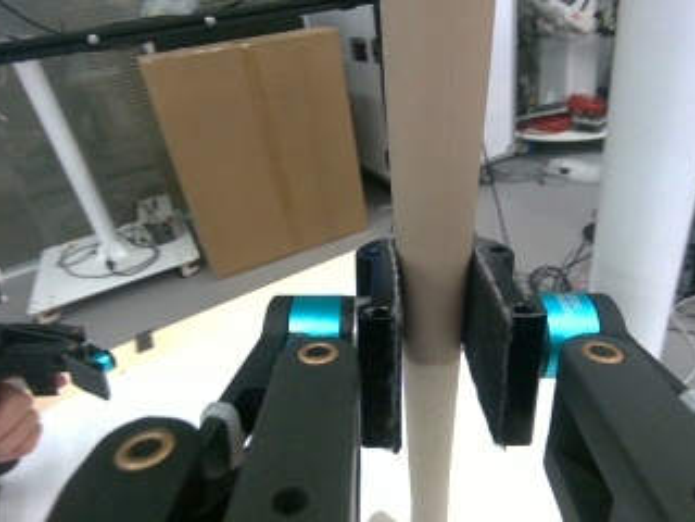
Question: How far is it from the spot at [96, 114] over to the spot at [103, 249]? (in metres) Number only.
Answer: 0.61

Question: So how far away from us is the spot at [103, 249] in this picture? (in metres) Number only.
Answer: 2.30

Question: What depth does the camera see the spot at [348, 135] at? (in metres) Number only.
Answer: 2.08

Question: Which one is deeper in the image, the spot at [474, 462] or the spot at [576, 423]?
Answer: spot at [474, 462]

